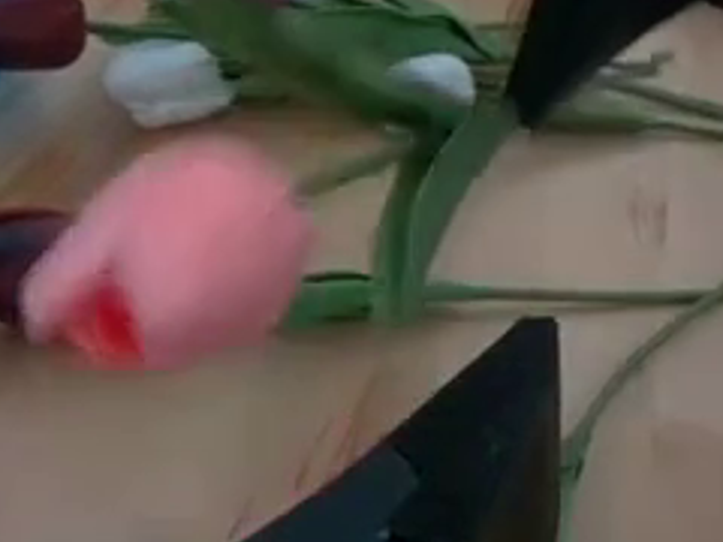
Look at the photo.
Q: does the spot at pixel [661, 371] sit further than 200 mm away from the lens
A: Yep.
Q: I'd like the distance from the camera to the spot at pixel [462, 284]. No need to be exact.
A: Approx. 363 mm.
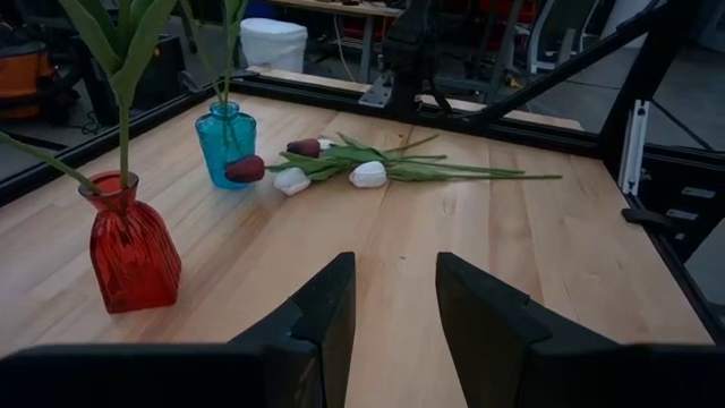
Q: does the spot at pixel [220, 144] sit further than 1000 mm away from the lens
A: Nope.
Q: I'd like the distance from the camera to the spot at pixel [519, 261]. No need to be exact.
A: Approx. 403 mm.
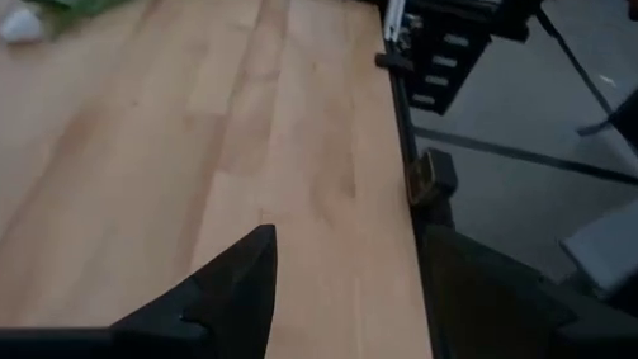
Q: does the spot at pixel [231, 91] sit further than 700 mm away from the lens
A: Nope.
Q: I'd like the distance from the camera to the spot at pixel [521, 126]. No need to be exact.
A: Approx. 2132 mm.
